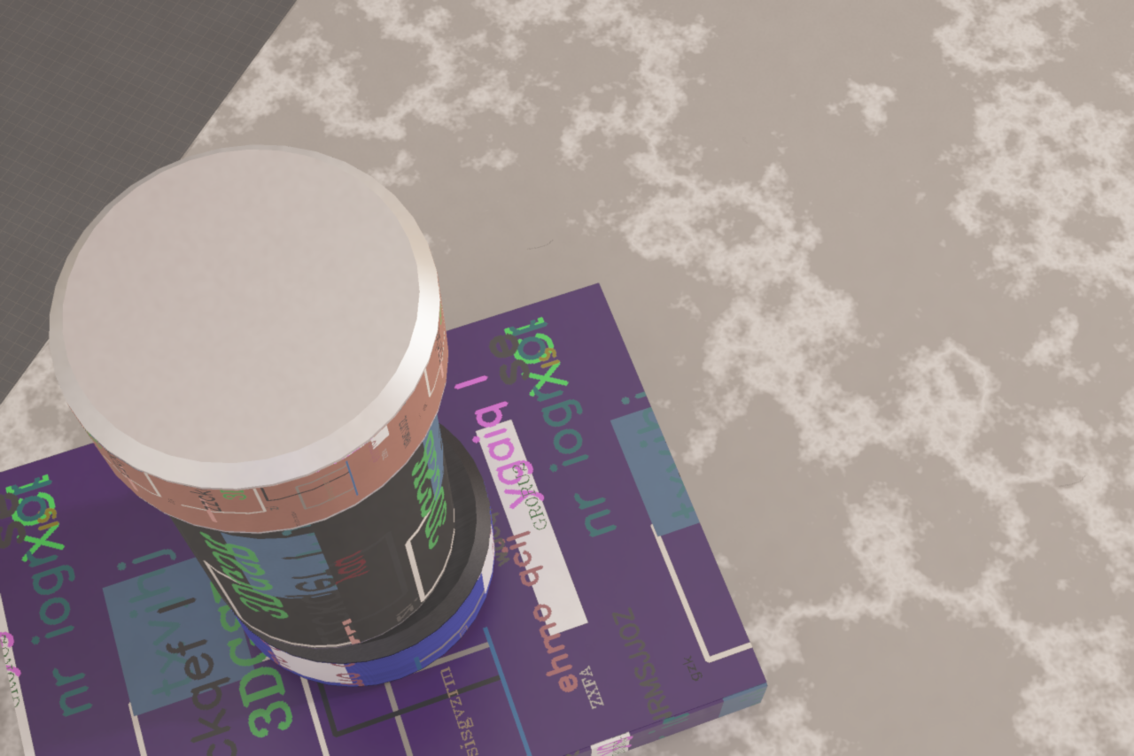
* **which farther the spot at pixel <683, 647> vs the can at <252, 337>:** the spot at pixel <683, 647>
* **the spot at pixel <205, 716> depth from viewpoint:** 48.8 centimeters
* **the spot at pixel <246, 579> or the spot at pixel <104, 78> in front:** the spot at pixel <246, 579>
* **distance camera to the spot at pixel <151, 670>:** 49.4 centimeters
